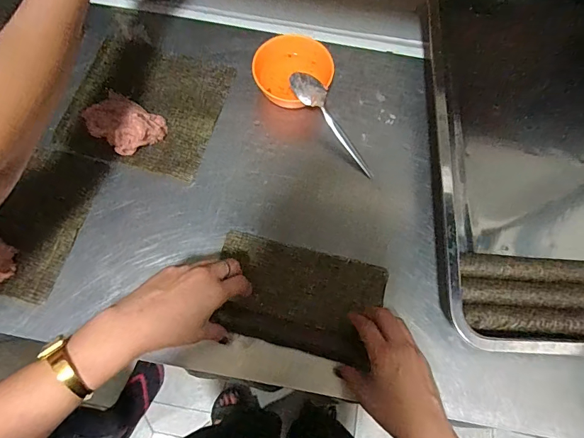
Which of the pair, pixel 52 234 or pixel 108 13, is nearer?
pixel 52 234

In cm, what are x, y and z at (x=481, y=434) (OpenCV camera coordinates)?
(53.1, 60.2, 112.4)

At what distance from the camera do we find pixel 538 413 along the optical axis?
443mm

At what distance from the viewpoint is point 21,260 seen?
467 millimetres

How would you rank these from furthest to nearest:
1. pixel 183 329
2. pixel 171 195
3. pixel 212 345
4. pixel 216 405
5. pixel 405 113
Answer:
pixel 216 405, pixel 405 113, pixel 171 195, pixel 212 345, pixel 183 329

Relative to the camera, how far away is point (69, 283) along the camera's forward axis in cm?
46.6

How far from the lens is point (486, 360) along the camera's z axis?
0.453 meters

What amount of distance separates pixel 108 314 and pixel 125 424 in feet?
3.123

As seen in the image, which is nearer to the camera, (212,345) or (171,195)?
(212,345)

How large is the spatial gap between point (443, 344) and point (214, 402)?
2.877 ft

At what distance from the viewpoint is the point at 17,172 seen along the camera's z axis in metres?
0.336

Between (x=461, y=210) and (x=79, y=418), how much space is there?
1068 millimetres

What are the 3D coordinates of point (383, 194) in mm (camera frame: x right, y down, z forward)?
(119, -32, 520)

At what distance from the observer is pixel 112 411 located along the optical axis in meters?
1.083

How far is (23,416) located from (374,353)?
283 mm

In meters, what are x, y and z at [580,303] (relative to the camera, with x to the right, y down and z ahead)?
(0.327, 0.096, 0.454)

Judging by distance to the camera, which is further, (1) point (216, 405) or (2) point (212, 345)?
(1) point (216, 405)

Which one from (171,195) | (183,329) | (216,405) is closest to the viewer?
(183,329)

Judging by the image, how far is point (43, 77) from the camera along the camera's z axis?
0.331 m

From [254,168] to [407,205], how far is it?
7.98 inches

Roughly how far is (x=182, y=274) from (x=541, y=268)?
0.401 meters

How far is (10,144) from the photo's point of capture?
12.35 inches

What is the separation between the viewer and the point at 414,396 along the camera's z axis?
0.354m
